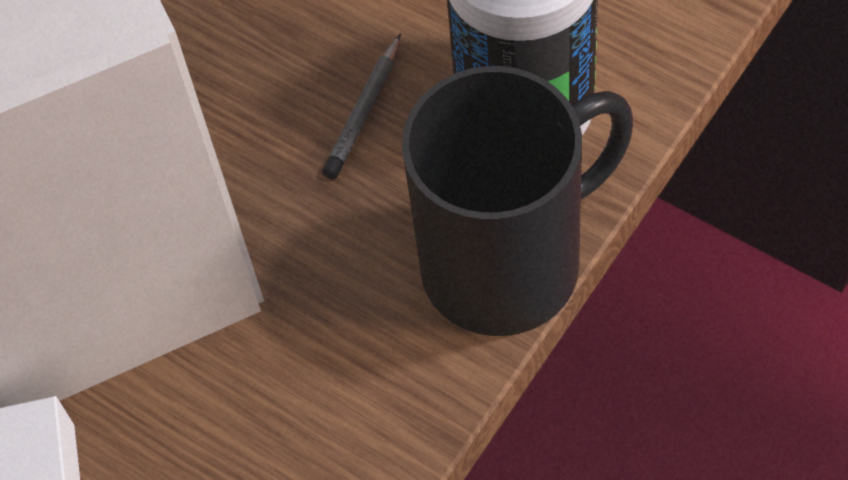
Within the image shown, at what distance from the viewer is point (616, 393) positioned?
170.3 cm

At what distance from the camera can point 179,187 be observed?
0.708 m

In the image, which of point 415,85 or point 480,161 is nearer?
point 480,161

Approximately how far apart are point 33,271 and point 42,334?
5.1cm

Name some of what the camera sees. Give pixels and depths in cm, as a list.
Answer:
- pen (360, 112): 86.3 cm

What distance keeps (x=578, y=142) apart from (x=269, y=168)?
19.6 cm

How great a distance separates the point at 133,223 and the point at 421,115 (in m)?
0.131

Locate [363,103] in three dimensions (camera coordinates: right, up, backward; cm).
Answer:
(-3.0, 6.9, -86.5)

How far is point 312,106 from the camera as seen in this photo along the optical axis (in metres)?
0.876

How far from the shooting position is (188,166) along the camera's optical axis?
698mm

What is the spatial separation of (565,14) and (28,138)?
0.247 metres

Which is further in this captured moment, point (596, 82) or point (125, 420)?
point (596, 82)

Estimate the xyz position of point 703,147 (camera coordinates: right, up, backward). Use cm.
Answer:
(27.2, 9.0, -167.5)

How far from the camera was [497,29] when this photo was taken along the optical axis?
2.490 feet

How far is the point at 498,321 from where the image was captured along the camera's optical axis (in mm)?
793

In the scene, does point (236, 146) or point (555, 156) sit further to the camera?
point (236, 146)

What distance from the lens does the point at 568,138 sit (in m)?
0.749

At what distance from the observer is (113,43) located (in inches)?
24.87
